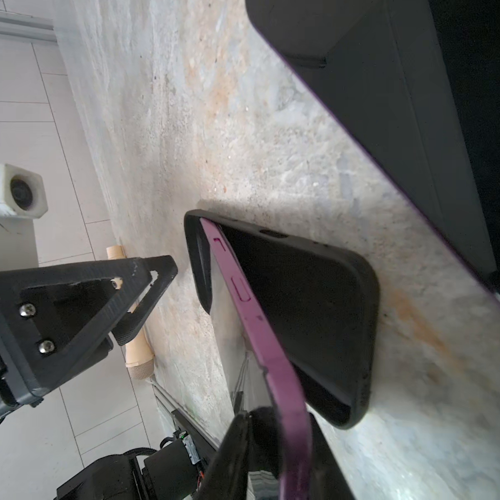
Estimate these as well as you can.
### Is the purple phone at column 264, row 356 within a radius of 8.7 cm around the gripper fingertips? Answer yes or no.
yes

